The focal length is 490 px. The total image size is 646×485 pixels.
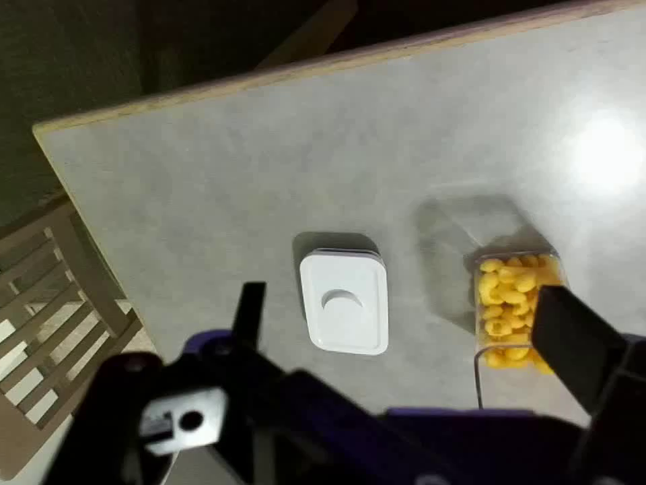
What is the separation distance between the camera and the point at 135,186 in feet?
2.074

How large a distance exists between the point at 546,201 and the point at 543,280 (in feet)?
0.272

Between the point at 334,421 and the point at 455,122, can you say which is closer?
the point at 334,421

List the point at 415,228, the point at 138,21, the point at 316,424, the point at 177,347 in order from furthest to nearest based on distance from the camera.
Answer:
the point at 138,21 > the point at 177,347 > the point at 415,228 > the point at 316,424

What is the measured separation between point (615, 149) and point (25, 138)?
6.269 ft

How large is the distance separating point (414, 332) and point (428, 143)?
272 mm

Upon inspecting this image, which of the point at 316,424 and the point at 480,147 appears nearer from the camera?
the point at 316,424

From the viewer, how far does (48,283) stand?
1.095m

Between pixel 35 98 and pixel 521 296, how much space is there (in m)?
1.752

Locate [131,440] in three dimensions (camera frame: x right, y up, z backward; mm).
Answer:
(-33, -34, -85)

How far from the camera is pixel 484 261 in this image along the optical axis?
0.563 metres

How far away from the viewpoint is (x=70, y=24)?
149.2 centimetres

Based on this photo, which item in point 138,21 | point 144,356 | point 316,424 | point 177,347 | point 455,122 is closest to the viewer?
point 316,424

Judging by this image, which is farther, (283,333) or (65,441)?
(283,333)

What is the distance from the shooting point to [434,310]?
0.640 metres

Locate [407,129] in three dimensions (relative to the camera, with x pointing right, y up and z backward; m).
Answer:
(0.087, 0.116, -0.511)

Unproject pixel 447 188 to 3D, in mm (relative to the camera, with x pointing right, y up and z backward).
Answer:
(134, 58, -538)

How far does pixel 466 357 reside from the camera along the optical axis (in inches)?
26.53

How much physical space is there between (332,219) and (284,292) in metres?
0.145

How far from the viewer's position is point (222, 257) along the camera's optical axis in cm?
67.1

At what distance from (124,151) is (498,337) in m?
0.481

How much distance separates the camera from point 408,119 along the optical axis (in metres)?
0.504

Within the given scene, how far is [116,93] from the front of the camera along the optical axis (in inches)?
62.60
